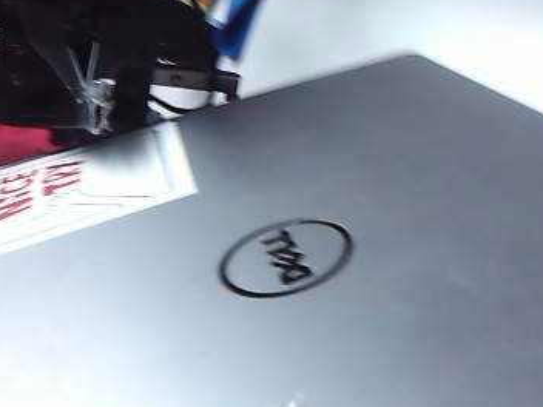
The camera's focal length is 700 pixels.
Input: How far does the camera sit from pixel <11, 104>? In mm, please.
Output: 331 millimetres
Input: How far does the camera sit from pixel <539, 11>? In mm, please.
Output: 306 millimetres
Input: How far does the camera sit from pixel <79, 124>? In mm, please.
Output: 325 millimetres
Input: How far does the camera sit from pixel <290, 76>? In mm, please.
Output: 552 millimetres
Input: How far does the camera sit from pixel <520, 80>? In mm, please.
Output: 299 millimetres
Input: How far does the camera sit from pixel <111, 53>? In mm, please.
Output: 328 millimetres
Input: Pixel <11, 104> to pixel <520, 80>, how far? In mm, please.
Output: 231 millimetres
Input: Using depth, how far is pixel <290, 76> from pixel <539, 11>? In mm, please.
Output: 269 millimetres
